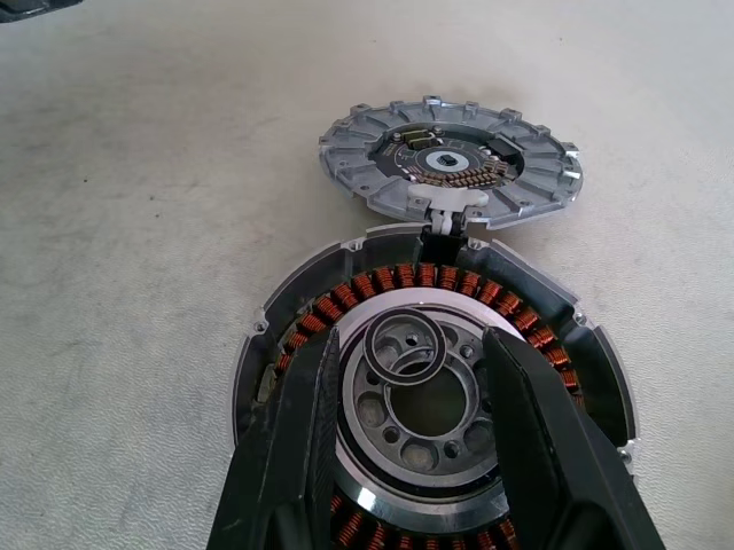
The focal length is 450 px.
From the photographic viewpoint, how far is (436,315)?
11.6 cm

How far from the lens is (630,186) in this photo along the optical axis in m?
0.176

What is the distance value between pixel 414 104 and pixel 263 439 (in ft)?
0.519

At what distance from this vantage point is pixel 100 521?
0.108m

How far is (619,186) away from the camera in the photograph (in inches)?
6.94

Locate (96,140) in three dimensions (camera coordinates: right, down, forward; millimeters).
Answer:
(-105, -50, 177)

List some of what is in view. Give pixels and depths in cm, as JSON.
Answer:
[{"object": "motor housing", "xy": [427, 401], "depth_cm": 10.7}, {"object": "spoked rotor", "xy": [450, 160], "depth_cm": 16.0}]

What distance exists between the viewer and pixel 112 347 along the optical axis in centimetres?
13.2

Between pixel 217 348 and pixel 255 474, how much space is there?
3.09 inches

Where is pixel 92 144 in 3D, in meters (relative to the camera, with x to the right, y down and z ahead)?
(-0.106, -0.048, 0.176)

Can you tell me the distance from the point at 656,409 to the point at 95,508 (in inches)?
5.94

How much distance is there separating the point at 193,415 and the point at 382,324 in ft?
0.190

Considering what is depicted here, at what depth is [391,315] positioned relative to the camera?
0.377ft

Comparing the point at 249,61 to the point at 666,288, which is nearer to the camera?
the point at 666,288

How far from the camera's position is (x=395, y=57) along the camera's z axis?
0.217m

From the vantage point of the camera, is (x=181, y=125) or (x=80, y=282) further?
(x=181, y=125)

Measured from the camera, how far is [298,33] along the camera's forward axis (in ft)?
0.737

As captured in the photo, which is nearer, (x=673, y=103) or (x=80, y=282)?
(x=80, y=282)
